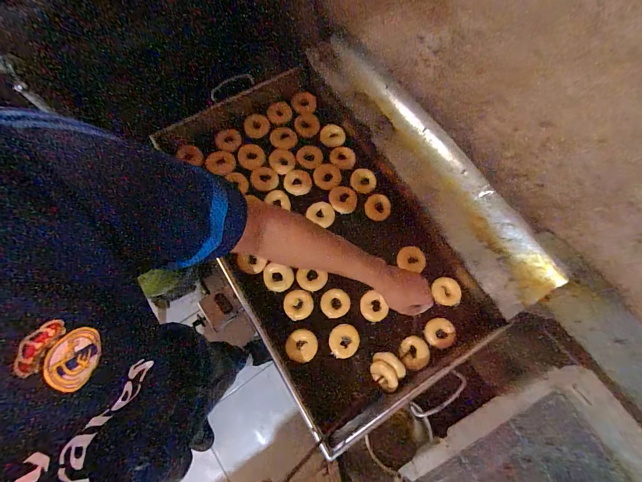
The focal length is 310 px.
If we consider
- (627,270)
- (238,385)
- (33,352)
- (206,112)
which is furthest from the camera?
(238,385)

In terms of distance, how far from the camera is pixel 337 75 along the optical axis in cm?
81.5

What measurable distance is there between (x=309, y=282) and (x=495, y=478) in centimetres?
58.2

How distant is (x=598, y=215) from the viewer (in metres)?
0.532

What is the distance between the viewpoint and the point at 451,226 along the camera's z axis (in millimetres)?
753

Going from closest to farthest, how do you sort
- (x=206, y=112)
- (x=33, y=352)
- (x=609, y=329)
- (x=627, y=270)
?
(x=33, y=352) < (x=627, y=270) < (x=609, y=329) < (x=206, y=112)

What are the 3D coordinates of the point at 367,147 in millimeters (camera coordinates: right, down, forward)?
(126, -252, 839)

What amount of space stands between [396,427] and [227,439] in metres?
0.843

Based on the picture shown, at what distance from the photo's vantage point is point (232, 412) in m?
1.426

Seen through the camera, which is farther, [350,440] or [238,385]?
[238,385]

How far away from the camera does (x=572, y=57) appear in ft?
1.440

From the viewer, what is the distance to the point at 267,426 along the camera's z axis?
1408 mm

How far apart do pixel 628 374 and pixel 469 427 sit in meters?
0.343

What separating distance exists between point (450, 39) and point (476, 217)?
37.2cm

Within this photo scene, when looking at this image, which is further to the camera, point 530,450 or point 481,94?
point 530,450

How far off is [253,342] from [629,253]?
4.416 feet

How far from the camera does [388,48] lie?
0.705 m

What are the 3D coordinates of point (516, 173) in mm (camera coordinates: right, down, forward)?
(391, -134, 622)

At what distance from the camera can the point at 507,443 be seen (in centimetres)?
69.7

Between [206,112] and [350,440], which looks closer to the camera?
[350,440]

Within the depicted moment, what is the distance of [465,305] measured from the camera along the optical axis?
73.6 centimetres

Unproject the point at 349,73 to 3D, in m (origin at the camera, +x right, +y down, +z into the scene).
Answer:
(0.074, -0.428, 0.799)

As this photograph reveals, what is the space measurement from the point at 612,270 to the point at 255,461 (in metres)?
1.437
